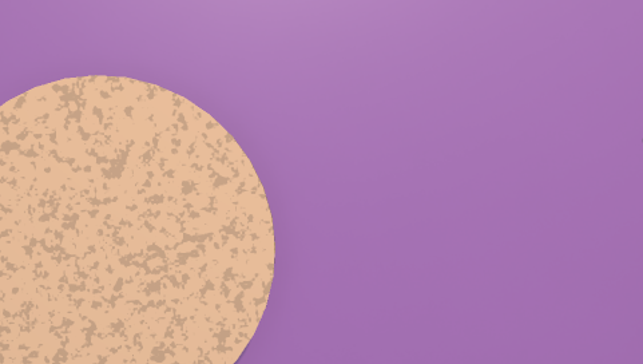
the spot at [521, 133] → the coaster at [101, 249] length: 109 millimetres.
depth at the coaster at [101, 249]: 217 millimetres.
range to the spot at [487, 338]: 223 millimetres.
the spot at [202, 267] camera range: 217 millimetres.
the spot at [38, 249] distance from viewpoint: 216 millimetres.
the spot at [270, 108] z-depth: 222 millimetres.
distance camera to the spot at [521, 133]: 224 millimetres.
